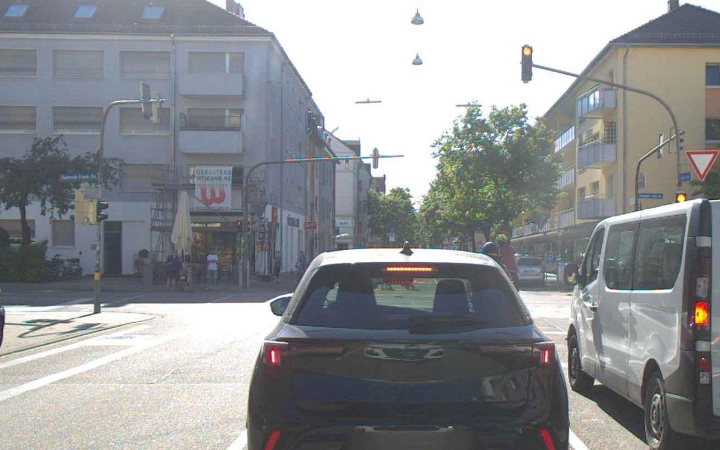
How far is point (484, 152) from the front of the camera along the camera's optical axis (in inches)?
2167

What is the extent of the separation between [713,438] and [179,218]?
38.2m

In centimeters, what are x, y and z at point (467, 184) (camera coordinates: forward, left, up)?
(5799, -699, 250)

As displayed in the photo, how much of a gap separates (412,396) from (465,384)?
0.92 ft

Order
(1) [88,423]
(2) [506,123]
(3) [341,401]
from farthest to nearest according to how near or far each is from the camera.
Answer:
(2) [506,123] → (1) [88,423] → (3) [341,401]

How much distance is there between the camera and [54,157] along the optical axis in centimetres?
3977

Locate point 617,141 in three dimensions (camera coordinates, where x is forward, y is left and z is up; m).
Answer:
(46.61, -13.65, 4.23)

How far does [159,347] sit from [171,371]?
10.1 ft

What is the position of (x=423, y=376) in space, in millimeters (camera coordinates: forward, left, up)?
(4617, -331, -748)

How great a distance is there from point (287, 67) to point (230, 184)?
1127cm

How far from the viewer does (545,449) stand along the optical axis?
4.52m

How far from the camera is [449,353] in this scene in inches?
178

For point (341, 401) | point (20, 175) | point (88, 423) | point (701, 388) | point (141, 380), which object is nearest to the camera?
point (341, 401)

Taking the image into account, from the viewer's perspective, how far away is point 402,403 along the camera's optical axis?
4.52 metres

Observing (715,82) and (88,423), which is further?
(715,82)

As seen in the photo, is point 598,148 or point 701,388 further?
point 598,148

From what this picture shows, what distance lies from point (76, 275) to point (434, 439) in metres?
46.0

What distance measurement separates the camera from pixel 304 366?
14.9ft

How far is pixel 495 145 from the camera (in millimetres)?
52511

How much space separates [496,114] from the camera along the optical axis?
188 feet

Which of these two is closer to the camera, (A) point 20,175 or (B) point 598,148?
(A) point 20,175

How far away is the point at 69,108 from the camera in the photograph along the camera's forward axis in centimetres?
4817

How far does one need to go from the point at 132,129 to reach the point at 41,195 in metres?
7.34
